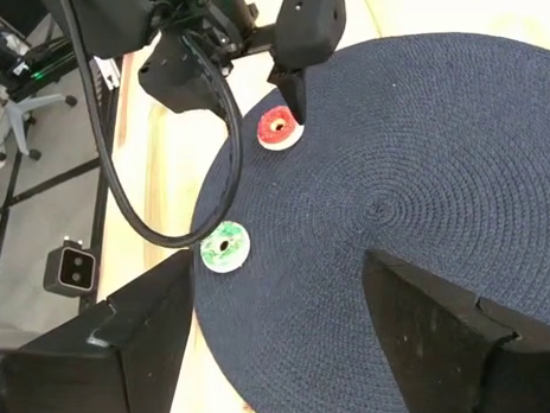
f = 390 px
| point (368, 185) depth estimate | 34.6 cm. |
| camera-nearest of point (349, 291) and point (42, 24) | Point (349, 291). |
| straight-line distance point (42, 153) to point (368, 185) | 239.5 cm. |
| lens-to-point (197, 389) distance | 33.3 cm. |
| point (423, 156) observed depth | 33.6 cm. |
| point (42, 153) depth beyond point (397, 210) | 188.2 cm. |
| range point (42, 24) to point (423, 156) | 358.3 cm. |
